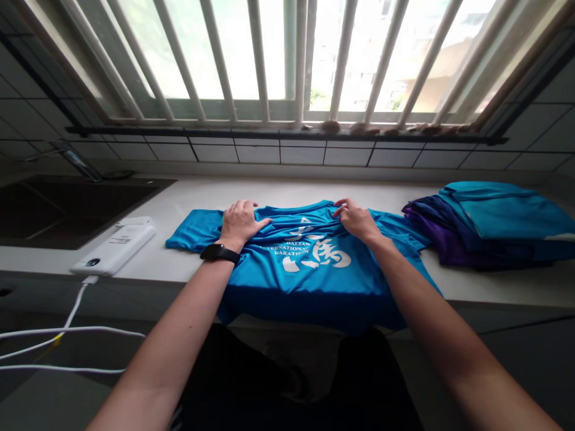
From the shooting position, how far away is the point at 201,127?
0.605 m

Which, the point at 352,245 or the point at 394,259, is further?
the point at 352,245

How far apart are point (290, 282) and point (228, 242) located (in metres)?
0.148

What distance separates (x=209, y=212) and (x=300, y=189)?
324mm

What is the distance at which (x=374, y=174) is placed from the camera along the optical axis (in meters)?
0.674

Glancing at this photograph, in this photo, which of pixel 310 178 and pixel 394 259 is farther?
pixel 310 178

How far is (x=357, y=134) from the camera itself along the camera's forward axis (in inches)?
22.23

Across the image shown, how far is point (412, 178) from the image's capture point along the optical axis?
0.671 metres

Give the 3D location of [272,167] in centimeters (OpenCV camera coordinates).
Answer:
(-5.4, -22.9, 69.8)

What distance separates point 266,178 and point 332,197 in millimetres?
283

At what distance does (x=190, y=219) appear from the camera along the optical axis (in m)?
0.488

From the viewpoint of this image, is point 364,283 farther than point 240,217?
No

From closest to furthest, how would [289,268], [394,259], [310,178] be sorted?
[394,259], [289,268], [310,178]

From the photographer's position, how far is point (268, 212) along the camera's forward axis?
1.592 ft

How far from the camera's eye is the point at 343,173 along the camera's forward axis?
687 millimetres

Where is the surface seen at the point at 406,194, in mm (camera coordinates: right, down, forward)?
(394, -92, 615)

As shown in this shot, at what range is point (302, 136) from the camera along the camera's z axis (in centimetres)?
59.0

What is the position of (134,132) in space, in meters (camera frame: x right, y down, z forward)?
(-0.488, -0.353, 0.635)

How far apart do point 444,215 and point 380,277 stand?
0.233 metres

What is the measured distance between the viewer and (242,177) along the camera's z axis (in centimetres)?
75.8

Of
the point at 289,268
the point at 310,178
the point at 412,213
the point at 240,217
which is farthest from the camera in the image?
the point at 310,178

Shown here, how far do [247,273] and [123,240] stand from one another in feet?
0.899

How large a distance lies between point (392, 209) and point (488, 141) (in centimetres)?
37.4
